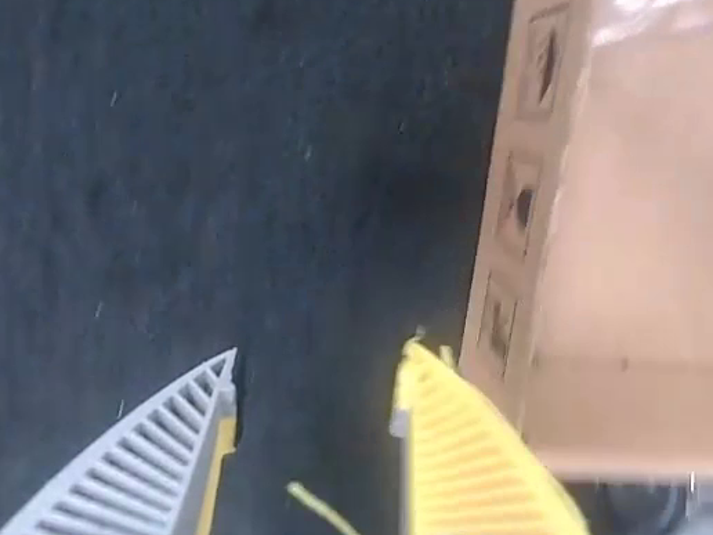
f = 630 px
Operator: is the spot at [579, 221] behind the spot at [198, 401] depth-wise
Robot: Yep.
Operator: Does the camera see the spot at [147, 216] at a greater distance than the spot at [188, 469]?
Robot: Yep.
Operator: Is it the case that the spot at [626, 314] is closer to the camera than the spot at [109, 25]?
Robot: Nope.
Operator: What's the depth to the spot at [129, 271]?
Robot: ~6.9 inches.
